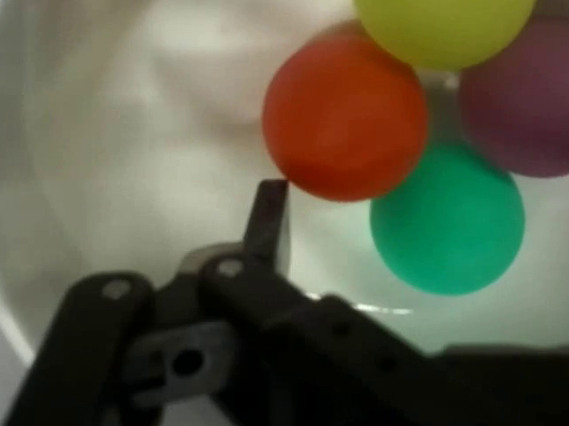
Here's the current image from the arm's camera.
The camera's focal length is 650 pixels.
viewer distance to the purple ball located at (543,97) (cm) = 14.8
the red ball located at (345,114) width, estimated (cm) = 3.8
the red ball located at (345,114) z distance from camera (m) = 0.141
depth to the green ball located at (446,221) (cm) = 15.8
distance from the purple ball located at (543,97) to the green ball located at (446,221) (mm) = 37
